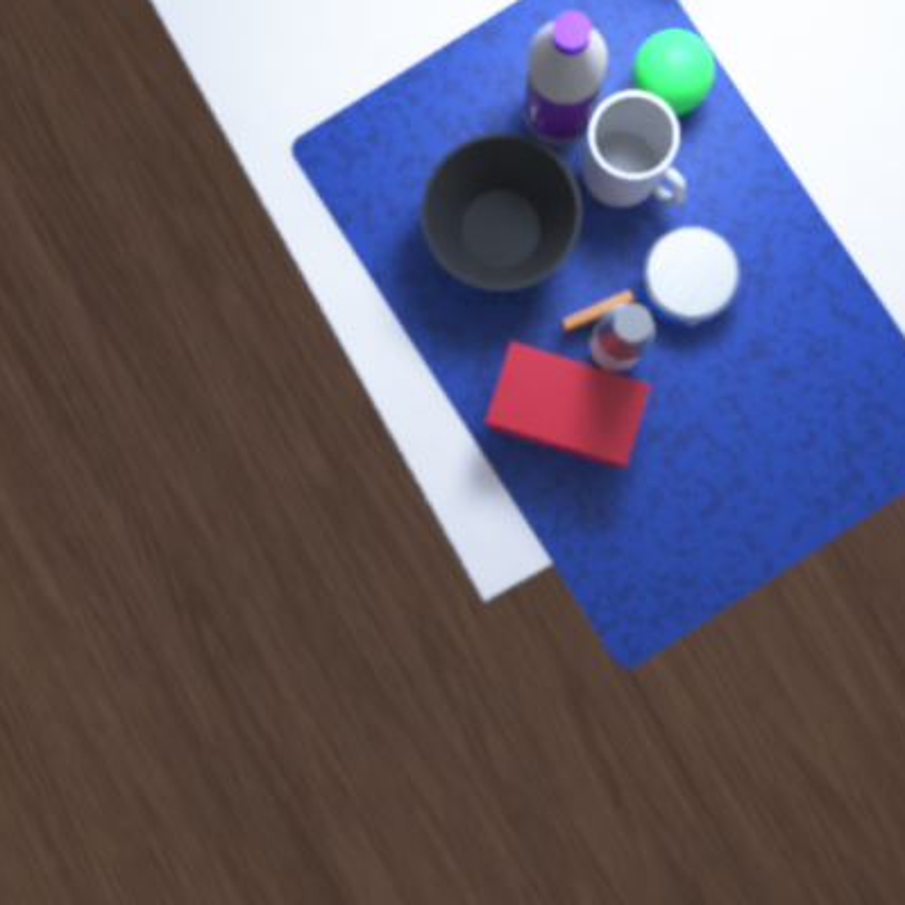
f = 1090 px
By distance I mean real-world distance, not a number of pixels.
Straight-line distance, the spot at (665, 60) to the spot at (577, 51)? 0.13 m
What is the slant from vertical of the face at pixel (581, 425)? 90°
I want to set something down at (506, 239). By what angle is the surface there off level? 0°
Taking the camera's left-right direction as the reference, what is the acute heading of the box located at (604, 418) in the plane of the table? 18°
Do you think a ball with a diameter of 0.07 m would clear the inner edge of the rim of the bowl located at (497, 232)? yes
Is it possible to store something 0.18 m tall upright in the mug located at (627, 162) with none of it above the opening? no
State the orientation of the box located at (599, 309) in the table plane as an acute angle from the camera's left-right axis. 24°
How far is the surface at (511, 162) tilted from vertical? 26°
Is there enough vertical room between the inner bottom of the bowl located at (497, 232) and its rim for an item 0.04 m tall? yes
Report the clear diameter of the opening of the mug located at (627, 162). 0.07 m
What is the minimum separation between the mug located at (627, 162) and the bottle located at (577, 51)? 0.01 m
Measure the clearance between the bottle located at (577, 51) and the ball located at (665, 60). 0.03 m
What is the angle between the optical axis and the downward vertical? 4°
